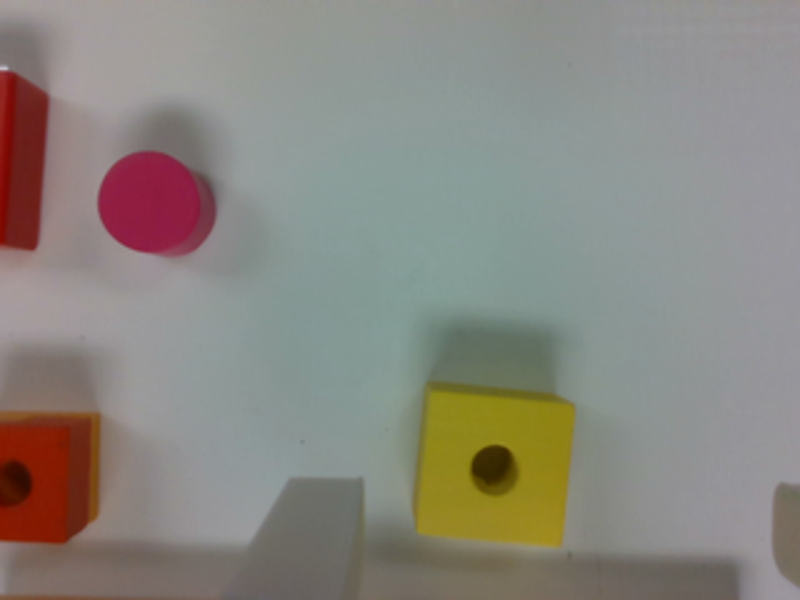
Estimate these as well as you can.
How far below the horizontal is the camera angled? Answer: 88°
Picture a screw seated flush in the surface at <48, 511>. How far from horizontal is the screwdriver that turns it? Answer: 80°
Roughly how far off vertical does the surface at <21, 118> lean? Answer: 6°
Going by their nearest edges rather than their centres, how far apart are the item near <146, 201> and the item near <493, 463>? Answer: 91 millimetres
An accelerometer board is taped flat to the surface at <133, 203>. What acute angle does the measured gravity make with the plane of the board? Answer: 87°
